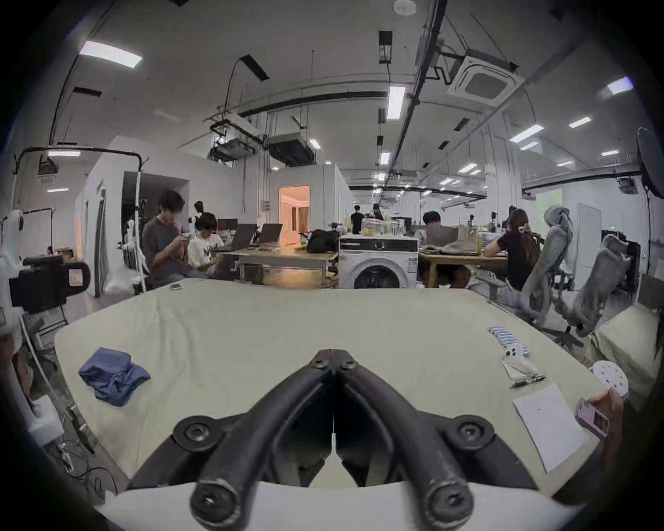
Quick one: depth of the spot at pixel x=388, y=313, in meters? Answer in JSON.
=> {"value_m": 0.77}
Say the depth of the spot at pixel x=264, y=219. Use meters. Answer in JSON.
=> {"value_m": 6.24}
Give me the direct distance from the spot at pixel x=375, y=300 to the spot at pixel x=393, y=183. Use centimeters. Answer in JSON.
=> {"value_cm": 797}
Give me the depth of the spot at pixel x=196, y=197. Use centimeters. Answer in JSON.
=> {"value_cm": 424}
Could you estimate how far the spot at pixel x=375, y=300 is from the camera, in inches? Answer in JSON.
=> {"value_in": 37}
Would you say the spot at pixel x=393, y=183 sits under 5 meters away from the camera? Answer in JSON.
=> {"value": false}
